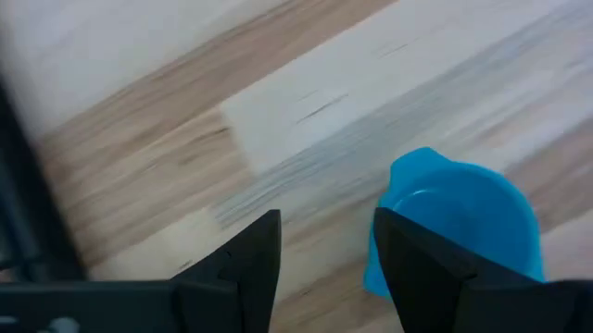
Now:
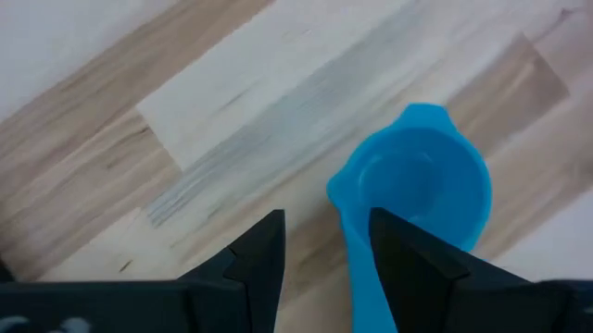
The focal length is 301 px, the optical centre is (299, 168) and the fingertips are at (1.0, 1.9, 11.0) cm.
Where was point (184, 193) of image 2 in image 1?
[256, 199]
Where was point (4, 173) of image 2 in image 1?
[89, 154]
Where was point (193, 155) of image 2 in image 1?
[267, 163]
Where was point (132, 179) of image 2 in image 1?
[204, 178]
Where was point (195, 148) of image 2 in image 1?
[270, 156]
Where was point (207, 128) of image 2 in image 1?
[285, 136]
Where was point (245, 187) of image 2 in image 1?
[316, 202]
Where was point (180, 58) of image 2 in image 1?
[268, 63]
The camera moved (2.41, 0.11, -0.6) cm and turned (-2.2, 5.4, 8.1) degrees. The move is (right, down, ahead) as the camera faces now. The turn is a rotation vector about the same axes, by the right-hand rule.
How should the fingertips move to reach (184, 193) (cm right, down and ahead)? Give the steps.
Same point in image 1: (256, 199)
Lens distortion: small
Without the rotation = (256, 199) rotated by (2.2, -5.4, -8.1) degrees = (231, 196)
Disparity in x = 231 - 184 = 47 px
Pixels from centre = 231 - 299 = -68 px
Depth = (focal length × move right - pixels from centre × move ahead) / disparity = (301 × 2.41 - (-68) × (-0.6)) / 47 = (725.41 - 40.8) / 47 = 684.61 / 47 = 14.6 cm
Right of the camera = (x - centre x) × depth / focal length = (184 - 299) × 14.6 / 301 = -5.6 cm
Down from the camera = (y - centre y) × depth / focal length = (193 - 168) × 14.6 / 301 = 1.2 cm
Offset = (right, down, depth) - fingertips = (-5.6, 1.2, 14.6) - (1.0, 1.9, 11.0) = (-6.6, -0.7, 3.6) cm
If I closed now, would that point be between the fingertips? no
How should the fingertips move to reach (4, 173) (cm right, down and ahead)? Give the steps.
Same point in image 1: (89, 154)
Lens distortion: small
Without the rotation = (89, 154) rotated by (2.2, -5.4, -8.1) degrees = (43, 175)
Disparity in x = 43 - 4 = 39 px
Pixels from centre = 43 - 299 = -256 px
Depth = (focal length × move right - pixels from centre × move ahead) / disparity = (301 × 2.41 - (-256) × (-0.6)) / 39 = (725.41 - 153.6) / 39 = 571.81 / 39 = 14.7 cm
Right of the camera ≈ -14.6 cm
Down from the camera ≈ 0.2 cm
Offset = (right, down, depth) - fingertips = (-14.6, 0.2, 14.7) - (1.0, 1.9, 11.0) = (-15.6, -1.7, 3.7) cm
If I closed now, would that point be between the fingertips? no
